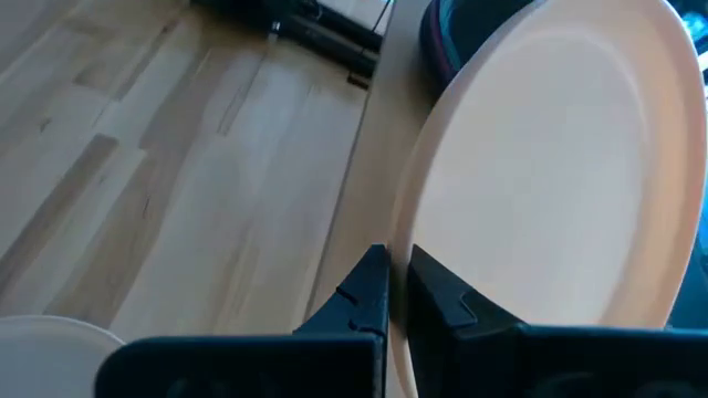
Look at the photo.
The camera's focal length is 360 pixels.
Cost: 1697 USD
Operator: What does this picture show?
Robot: It shows a black gripper holding a pale plate on its edge over a light wooden surface.
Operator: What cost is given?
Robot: The cost given is 1697 USD.
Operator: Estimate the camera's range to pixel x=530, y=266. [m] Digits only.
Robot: 0.157
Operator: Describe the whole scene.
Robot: A black gripper is holding a pale pinkish-beige plate by its edge, with the plate tilted up on its side. Behind it is a light wooden surface made of joined strips, with part of another pale round item at the lower left. Some black equipment is at the top, and dark and blue items show behind the plate on the right.
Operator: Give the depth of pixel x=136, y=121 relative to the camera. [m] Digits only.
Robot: 0.342
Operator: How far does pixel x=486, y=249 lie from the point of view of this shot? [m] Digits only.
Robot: 0.140
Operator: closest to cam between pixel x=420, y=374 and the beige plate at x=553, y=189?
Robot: pixel x=420, y=374
